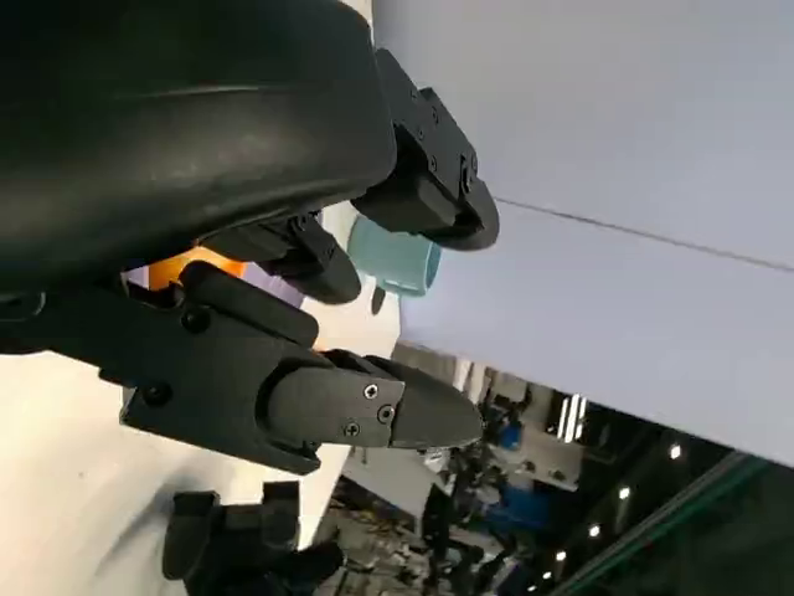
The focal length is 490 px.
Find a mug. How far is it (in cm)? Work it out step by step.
Location: (403, 261)
Endpoints: (349, 245), (436, 274)
Size in pixels = sqrt((436 - 349)**2 + (274 - 245)**2) = 92 px
Actual size ~ 10.6 cm
Depth = focal length * actual size / size in pixels = 490 * 10.6 / 92 = 56.5 cm
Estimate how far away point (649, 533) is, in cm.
357.2
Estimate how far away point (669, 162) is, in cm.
48.3
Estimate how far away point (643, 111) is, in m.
0.46
